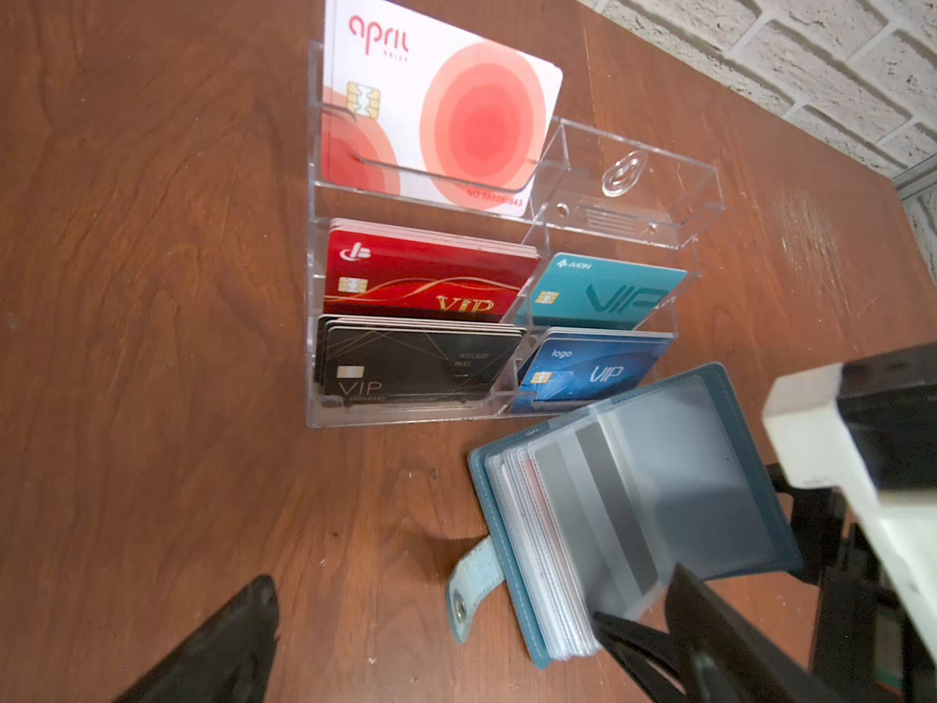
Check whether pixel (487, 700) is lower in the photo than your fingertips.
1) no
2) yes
2)
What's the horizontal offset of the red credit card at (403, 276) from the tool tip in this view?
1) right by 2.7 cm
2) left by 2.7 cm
2)
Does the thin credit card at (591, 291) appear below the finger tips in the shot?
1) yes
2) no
2)
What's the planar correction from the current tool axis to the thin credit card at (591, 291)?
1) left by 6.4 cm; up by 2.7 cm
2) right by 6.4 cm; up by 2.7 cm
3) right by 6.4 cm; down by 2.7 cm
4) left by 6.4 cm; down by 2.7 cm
2)
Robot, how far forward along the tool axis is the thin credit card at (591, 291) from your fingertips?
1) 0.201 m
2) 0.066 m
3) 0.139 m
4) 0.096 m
3)
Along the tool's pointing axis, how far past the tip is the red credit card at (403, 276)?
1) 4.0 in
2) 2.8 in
1)
